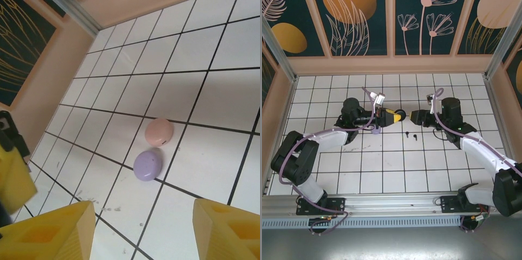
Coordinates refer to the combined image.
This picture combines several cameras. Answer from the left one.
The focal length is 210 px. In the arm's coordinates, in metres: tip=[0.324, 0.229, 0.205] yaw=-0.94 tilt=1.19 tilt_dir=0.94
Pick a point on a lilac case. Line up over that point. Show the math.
Lilac case: at (147, 165)
Going straight down, the gripper lands at: (258, 252)
Gap right in the picture: about -0.116 m
Gap up in the picture: about 0.126 m
Picture right, in the arm's axes = (cos(yaw), sin(yaw)) = (cos(-0.94), sin(-0.94)) = (0.590, -0.808)
Picture up, in the arm's axes = (-sin(yaw), cos(yaw)) = (0.808, 0.590)
Move = gap right * picture right + gap up * picture up = -0.116 * (0.590, -0.808) + 0.126 * (0.808, 0.590) = (0.033, 0.168) m
Goal = tip + move = (0.324, 0.229) + (0.033, 0.168) = (0.357, 0.397) m
Length of the move = sqrt(0.033^2 + 0.168^2) = 0.171 m
Lined up before moving (within 0.02 m)? 0.171 >= 0.02, so no
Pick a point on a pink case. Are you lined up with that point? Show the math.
Pink case: at (159, 131)
Going straight down, the gripper lands at: (258, 252)
Gap right in the picture: about -0.090 m
Gap up in the picture: about 0.177 m
Picture right, in the arm's axes = (cos(yaw), sin(yaw)) = (cos(-0.94), sin(-0.94)) = (0.590, -0.808)
Picture up, in the arm's axes = (-sin(yaw), cos(yaw)) = (0.808, 0.590)
Move = gap right * picture right + gap up * picture up = -0.090 * (0.590, -0.808) + 0.177 * (0.808, 0.590) = (0.090, 0.177) m
Goal = tip + move = (0.324, 0.229) + (0.090, 0.177) = (0.414, 0.406) m
Length of the move = sqrt(0.090^2 + 0.177^2) = 0.199 m
Lined up (within 0.02 m)? 0.199 >= 0.02, so no
